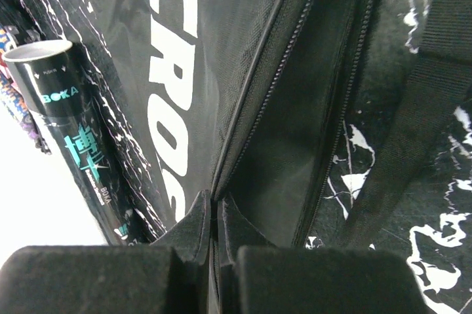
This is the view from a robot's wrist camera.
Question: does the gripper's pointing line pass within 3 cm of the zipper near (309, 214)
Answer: No

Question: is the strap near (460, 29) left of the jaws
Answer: No

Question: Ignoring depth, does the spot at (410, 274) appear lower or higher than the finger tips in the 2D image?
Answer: The spot at (410, 274) is lower in the 2D image.

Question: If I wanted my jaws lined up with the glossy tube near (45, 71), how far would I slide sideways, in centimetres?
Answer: The lateral move that lines the hand up with the glossy tube near (45, 71) is 17.0 cm left.

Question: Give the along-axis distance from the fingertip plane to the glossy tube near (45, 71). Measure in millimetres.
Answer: The forward distance from the fingertips along the tool axis to the glossy tube near (45, 71) is 164 mm.

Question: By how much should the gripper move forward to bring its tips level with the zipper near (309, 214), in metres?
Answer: Ignoring sideways offset, the zipper near (309, 214) is ahead of the fingertips along the tool axis by 0.012 m.

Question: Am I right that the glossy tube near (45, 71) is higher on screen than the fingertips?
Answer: Yes.

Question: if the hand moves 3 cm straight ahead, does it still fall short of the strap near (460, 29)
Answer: No

